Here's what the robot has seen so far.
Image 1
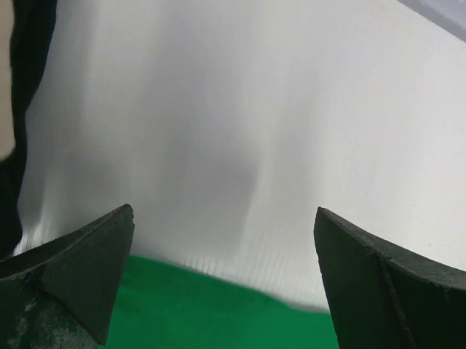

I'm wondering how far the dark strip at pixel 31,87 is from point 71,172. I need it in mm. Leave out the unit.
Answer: 42
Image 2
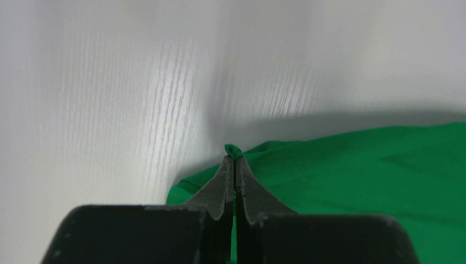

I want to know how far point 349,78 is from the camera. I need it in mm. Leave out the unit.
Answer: 189
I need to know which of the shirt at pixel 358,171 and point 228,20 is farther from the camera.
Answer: shirt at pixel 358,171
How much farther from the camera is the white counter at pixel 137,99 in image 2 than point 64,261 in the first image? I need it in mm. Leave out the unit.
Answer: 96
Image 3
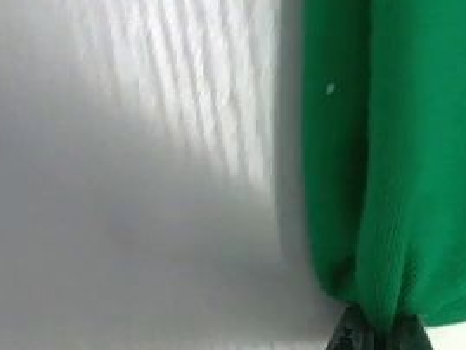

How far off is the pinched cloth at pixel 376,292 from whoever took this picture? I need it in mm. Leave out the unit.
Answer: 134
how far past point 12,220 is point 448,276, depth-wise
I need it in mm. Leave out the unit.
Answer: 27
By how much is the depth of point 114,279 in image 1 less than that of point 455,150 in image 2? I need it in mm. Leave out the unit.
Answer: 70
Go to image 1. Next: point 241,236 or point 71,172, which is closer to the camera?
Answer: point 71,172
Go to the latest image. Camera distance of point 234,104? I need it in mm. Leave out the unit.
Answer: 121
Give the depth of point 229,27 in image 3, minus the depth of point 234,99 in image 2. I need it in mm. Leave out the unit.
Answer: -69
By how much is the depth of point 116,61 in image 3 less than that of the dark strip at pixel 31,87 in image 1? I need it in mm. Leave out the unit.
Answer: 29
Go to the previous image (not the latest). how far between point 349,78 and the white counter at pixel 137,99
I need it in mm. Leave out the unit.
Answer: 167
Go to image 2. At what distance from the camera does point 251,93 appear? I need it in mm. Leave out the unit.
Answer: 185
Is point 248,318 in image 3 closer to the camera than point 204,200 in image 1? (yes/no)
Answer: yes
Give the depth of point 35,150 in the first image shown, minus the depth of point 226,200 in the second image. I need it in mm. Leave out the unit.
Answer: 64
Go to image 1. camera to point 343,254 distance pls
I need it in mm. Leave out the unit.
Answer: 113
